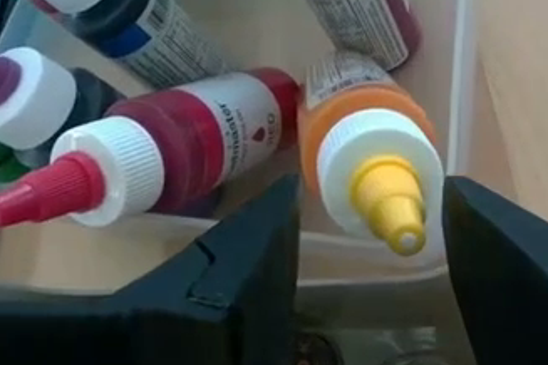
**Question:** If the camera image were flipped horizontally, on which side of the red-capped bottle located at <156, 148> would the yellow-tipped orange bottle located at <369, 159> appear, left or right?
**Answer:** Left.

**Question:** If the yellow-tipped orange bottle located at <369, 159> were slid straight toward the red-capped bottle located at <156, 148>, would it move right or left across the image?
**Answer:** Left.

